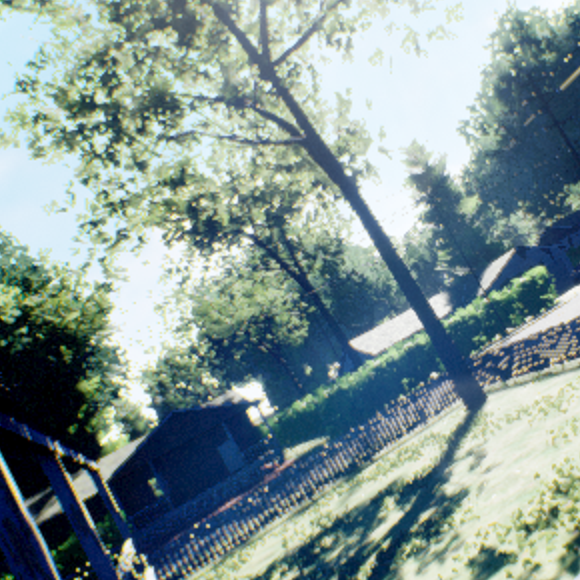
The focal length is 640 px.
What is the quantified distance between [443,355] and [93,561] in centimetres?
1387

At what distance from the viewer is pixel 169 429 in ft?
146

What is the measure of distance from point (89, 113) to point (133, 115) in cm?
144

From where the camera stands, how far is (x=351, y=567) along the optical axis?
1182 centimetres

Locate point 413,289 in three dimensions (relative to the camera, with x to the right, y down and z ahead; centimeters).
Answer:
(434, -3, 2167)

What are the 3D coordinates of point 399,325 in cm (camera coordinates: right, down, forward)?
(1076, 336, 6061)

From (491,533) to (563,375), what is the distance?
9735 mm

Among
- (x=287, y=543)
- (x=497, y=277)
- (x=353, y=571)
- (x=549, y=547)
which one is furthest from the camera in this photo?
(x=497, y=277)

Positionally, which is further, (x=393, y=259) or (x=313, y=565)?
(x=393, y=259)

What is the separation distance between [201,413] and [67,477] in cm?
3520

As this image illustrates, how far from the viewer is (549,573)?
6.89 meters

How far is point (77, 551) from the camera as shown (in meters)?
35.4

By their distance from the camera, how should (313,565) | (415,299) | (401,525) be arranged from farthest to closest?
(415,299) → (313,565) → (401,525)

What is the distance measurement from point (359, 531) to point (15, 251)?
249ft

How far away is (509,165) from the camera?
72.4 m

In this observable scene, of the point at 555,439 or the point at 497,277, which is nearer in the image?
the point at 555,439

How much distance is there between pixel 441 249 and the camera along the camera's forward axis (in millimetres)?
76355

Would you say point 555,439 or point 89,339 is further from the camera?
point 89,339

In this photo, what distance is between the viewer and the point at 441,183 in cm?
7726

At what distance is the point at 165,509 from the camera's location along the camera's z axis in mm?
43283

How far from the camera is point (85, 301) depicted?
75.9 m

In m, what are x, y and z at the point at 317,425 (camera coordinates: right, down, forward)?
(2.70, 11.28, 54.48)

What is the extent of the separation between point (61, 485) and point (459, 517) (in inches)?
247
